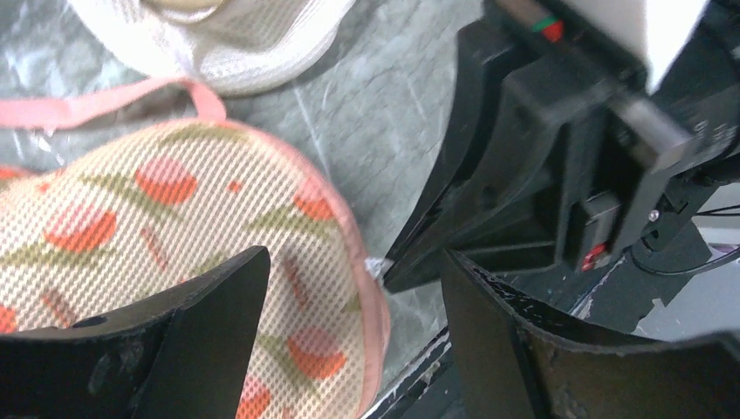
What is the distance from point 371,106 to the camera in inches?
9.96

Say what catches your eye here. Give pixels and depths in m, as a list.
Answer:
- bag [174, 218]: 0.175 m

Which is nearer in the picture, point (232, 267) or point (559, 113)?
point (559, 113)

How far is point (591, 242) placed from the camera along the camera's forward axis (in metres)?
0.14

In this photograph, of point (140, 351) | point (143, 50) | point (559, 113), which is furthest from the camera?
point (143, 50)

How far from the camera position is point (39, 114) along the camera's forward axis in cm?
20.8

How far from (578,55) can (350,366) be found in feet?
0.47

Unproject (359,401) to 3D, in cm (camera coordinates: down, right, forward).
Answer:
(8.4, -0.4, 16.7)

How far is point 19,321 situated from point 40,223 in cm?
4.3

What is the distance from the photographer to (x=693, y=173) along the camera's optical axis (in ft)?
1.00

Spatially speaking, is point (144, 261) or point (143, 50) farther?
point (143, 50)

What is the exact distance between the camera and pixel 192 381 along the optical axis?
0.09 meters

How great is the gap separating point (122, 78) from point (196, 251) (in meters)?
0.12

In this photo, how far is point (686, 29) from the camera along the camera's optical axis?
0.09 m

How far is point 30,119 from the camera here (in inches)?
8.16

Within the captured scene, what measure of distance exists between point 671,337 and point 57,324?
16.30 inches

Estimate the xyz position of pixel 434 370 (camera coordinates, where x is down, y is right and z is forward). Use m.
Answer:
(0.110, 0.045, 0.261)

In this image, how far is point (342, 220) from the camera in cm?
17.3
